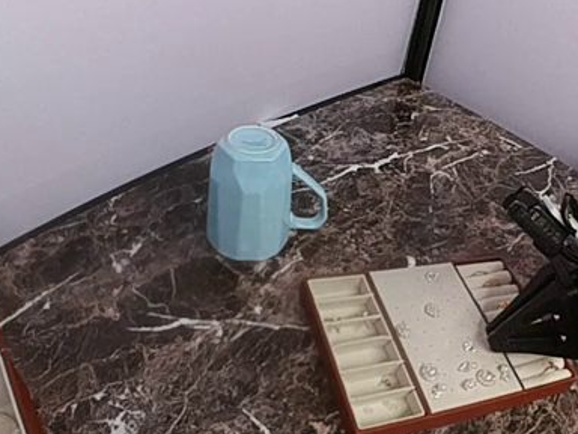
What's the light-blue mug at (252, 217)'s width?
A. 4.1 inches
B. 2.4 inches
A
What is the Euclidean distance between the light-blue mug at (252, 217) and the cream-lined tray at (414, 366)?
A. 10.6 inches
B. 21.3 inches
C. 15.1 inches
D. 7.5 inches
D
